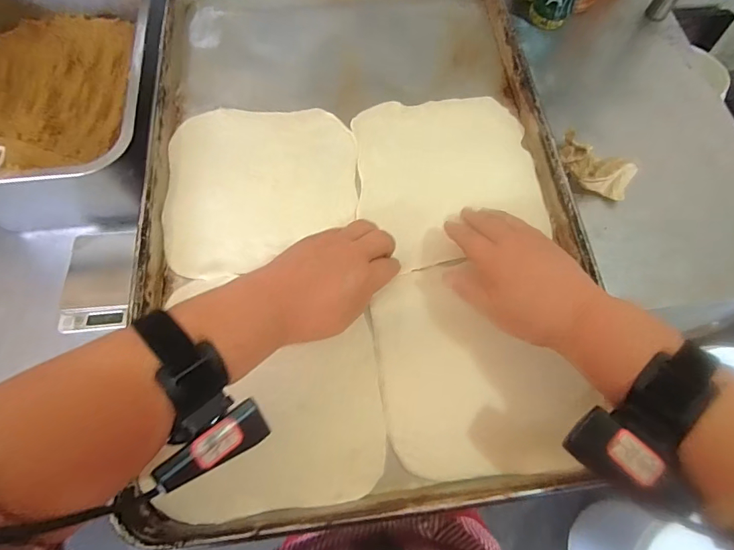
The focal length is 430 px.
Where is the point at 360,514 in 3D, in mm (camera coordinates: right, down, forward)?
(-3, 167, 316)

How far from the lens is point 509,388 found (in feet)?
1.169

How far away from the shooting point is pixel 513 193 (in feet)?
1.412

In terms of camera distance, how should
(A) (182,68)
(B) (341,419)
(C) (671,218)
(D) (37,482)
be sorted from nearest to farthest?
(D) (37,482), (B) (341,419), (A) (182,68), (C) (671,218)

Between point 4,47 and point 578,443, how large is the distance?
83.7cm

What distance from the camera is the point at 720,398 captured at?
0.243 meters

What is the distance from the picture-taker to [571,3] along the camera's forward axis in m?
0.682

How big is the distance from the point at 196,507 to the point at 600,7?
1.006m

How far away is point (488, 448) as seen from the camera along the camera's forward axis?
1.149ft

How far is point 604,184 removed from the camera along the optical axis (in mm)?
581

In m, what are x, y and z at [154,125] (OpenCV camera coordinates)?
(-0.214, -0.153, 0.438)

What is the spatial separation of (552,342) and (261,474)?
0.244 m

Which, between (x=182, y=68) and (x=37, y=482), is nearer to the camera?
(x=37, y=482)

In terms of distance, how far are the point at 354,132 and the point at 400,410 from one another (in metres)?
0.282

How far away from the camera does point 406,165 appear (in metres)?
0.444

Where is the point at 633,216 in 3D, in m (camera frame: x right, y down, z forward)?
(0.379, -0.084, 0.583)

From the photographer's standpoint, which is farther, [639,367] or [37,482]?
[639,367]

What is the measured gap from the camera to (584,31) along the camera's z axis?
80.9 centimetres

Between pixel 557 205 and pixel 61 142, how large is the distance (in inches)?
23.91

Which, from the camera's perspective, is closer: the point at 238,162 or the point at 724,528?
the point at 724,528

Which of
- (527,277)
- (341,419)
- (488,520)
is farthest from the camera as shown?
(488,520)

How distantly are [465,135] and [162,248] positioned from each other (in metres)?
0.328

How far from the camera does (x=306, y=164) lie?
17.17 inches
